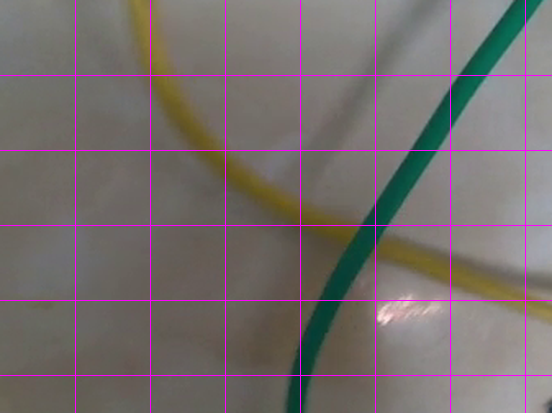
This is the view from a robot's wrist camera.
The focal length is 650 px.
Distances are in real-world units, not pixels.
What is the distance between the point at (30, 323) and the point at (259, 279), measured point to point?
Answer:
The straight-line distance between the point at (30, 323) and the point at (259, 279) is 33 millimetres.
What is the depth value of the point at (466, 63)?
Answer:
Seen from the camera, the point at (466, 63) lies at a depth of 96 millimetres.
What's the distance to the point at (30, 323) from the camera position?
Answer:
From the lens, the point at (30, 323) is about 85 millimetres away.
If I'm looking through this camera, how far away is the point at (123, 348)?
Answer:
Seen from the camera, the point at (123, 348) lies at a depth of 89 millimetres.
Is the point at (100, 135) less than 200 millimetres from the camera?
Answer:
Yes
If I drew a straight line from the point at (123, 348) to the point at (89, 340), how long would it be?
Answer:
The direct distance between the point at (123, 348) and the point at (89, 340) works out to 5 millimetres.
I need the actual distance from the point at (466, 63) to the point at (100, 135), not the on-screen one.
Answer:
distance from the point at (466, 63) to the point at (100, 135) is roughly 52 millimetres
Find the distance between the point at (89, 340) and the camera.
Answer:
The point at (89, 340) is at a depth of 88 millimetres.
